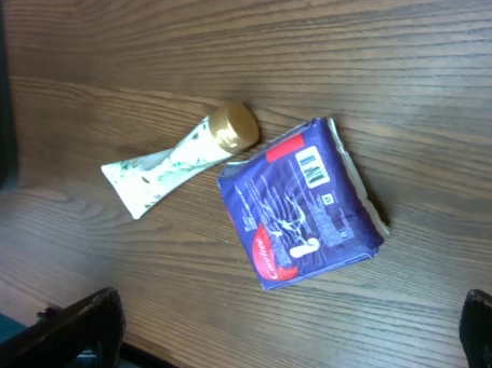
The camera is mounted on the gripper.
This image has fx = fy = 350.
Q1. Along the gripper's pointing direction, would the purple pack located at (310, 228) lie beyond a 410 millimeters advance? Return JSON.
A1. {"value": false}

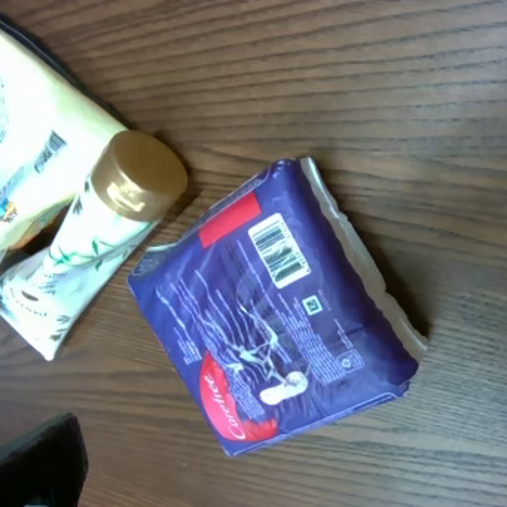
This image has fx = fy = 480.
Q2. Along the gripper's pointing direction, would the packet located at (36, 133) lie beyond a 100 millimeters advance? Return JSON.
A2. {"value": true}

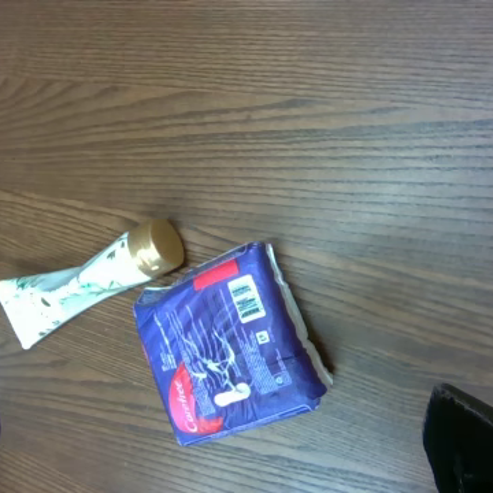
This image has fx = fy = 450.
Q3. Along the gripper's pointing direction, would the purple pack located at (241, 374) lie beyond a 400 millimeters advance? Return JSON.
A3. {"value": false}

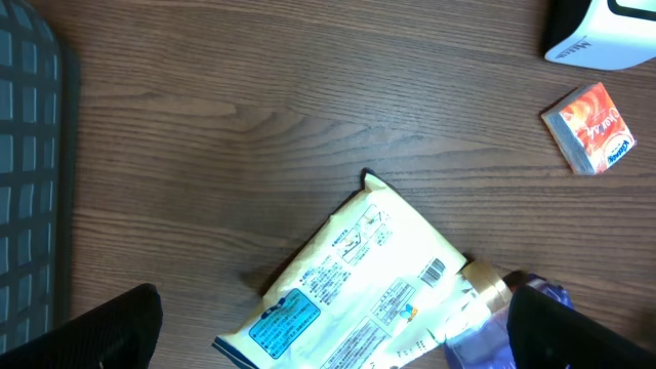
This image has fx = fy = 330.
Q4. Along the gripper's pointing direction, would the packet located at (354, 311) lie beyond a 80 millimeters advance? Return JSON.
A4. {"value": true}

